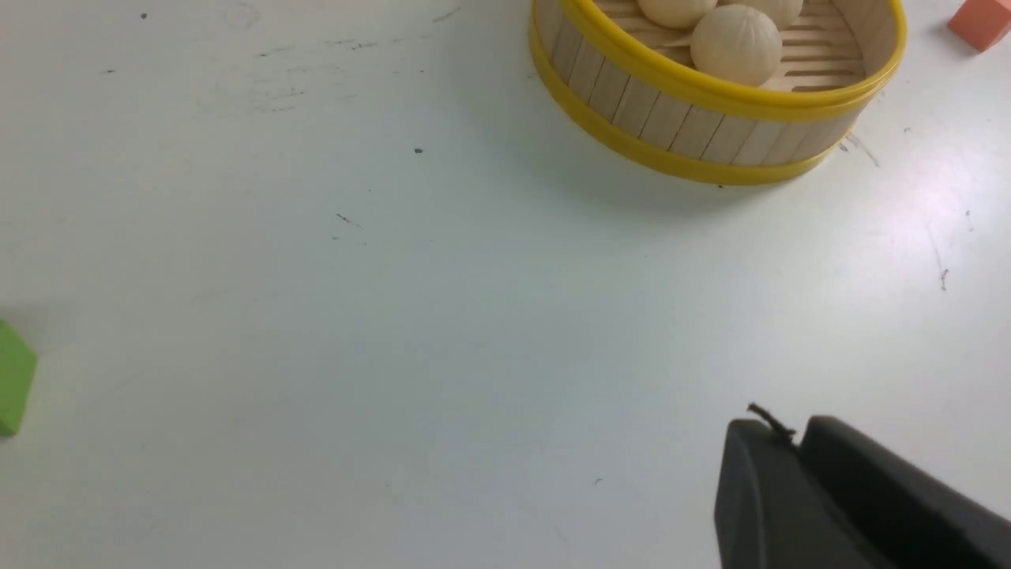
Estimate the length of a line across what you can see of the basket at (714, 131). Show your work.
Actual size ≈ 18.4 cm
Edges: (550, 92), (877, 92)
Size in pixels = 877 - 550 = 327 px
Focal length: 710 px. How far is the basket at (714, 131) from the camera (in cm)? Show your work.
Depth = focal length · actual size / size in pixels = 710 · 18.4 / 327 = 40.0 cm
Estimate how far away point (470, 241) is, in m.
0.367
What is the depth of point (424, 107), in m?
0.412
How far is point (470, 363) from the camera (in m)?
0.330
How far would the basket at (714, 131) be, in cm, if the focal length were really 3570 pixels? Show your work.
Depth = focal length · actual size / size in pixels = 3570 · 18.4 / 327 = 200.9 cm
